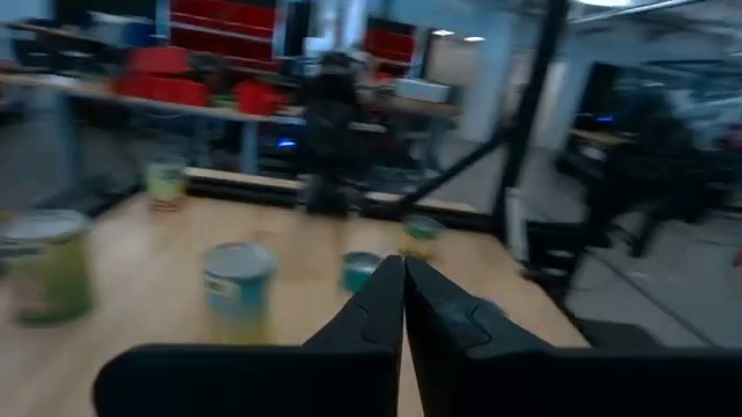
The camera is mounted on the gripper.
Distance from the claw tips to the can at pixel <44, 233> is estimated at 15.6 in.
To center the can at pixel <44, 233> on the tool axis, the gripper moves 12.5 in to the left and 3.2 in down.
